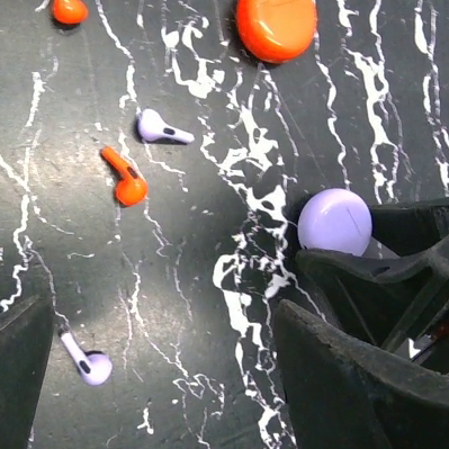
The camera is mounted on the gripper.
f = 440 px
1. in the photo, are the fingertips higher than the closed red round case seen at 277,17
Nope
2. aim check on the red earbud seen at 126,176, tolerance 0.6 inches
Nope
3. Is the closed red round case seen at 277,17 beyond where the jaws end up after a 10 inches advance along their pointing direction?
Nope
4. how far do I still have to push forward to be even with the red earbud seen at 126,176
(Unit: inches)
3.7
